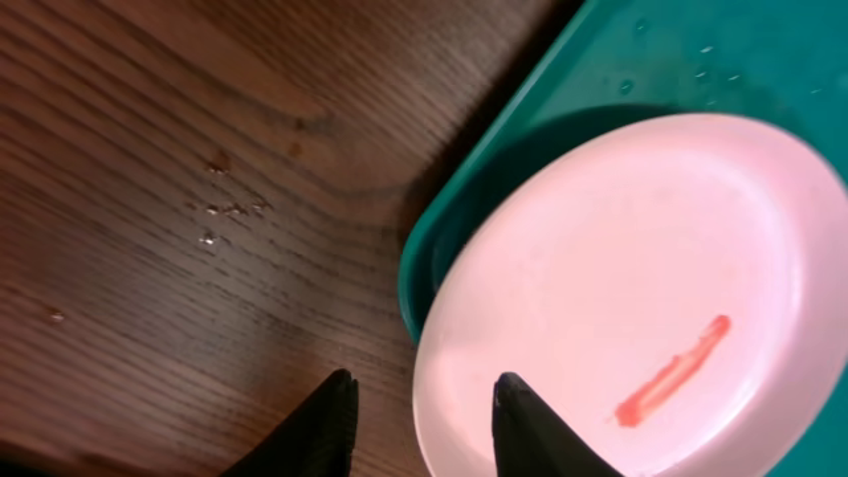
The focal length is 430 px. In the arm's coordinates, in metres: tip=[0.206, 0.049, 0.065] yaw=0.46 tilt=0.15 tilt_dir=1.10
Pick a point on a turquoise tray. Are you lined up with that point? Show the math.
Turquoise tray: at (649, 58)
Spot straight below the gripper: (402, 263)
Gap right in the image: about 0.086 m
Gap up in the image: about 0.072 m
Image right, in the arm's axes = (cos(yaw), sin(yaw)) = (cos(0.46), sin(0.46)) = (0.896, 0.444)
Image up, in the arm's axes = (-sin(yaw), cos(yaw)) = (-0.444, 0.896)
Move = gap right * image right + gap up * image up = 0.086 * (0.896, 0.444) + 0.072 * (-0.444, 0.896) = (0.045, 0.103) m
New position = tip + move = (0.206, 0.049) + (0.045, 0.103) = (0.251, 0.152) m
Distance to move = sqrt(0.045^2 + 0.103^2) = 0.112 m
Lined up (within 0.02 m)? 0.112 >= 0.02, so no
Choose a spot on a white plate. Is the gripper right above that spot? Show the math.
White plate: at (655, 264)
Spot straight below the gripper: (402, 263)
Gap right in the image: about 0.098 m
Gap up in the image: about -0.003 m
Image right, in the arm's axes = (cos(yaw), sin(yaw)) = (cos(0.46), sin(0.46)) = (0.896, 0.444)
Image up, in the arm's axes = (-sin(yaw), cos(yaw)) = (-0.444, 0.896)
Move = gap right * image right + gap up * image up = 0.098 * (0.896, 0.444) + (-0.003) * (-0.444, 0.896) = (0.089, 0.041) m
New position = tip + move = (0.206, 0.049) + (0.089, 0.041) = (0.295, 0.090) m
Distance to move = sqrt(0.089^2 + 0.041^2) = 0.098 m
Lined up (within 0.02 m)? 0.098 >= 0.02, so no
